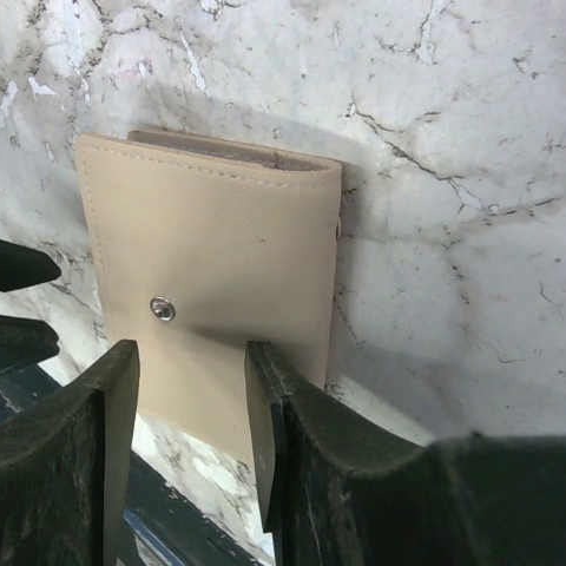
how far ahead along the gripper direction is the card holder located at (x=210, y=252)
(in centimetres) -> 1.5cm
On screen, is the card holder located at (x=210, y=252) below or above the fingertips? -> Above
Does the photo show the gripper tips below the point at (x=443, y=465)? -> No
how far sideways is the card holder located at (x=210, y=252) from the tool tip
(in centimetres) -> Right by 0.5cm
